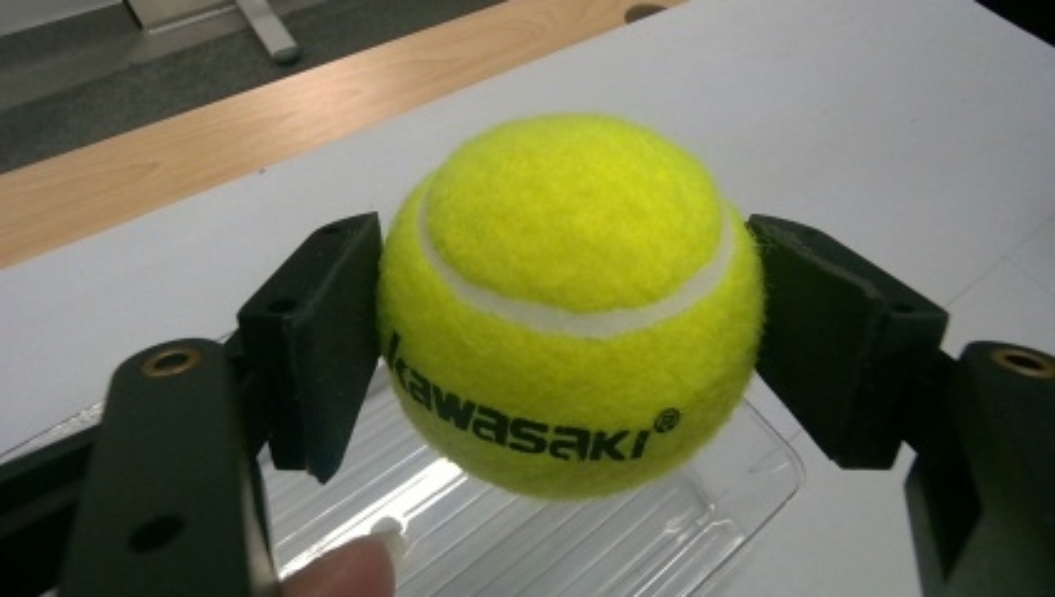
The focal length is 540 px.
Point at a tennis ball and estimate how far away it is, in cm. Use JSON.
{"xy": [568, 292], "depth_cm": 8.0}
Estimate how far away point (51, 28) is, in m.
1.368
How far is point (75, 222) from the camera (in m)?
0.329
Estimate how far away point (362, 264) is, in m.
0.096
